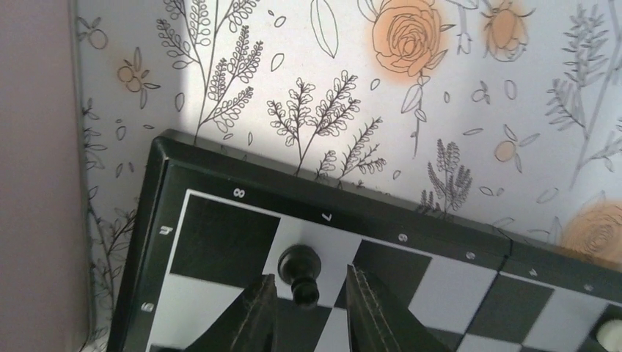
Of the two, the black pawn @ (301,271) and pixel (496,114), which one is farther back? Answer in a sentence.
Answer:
Seen from the camera, of the black pawn @ (301,271) and pixel (496,114) the further one is pixel (496,114).
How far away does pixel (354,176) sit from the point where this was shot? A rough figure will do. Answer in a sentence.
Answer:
Pixel (354,176) is at a depth of 13 cm.
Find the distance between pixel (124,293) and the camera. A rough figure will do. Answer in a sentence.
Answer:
From the viewpoint of this photo, pixel (124,293) is 11 cm away.
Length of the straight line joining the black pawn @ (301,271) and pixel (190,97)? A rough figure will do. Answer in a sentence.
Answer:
Taking depth into account, the black pawn @ (301,271) and pixel (190,97) are 7 cm apart.
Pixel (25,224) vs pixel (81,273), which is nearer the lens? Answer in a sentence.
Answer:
In this photo, of pixel (25,224) and pixel (81,273), the one closer to the camera is pixel (25,224).
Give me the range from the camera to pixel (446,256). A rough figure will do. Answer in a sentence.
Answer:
Pixel (446,256) lies at roughly 13 cm from the camera.
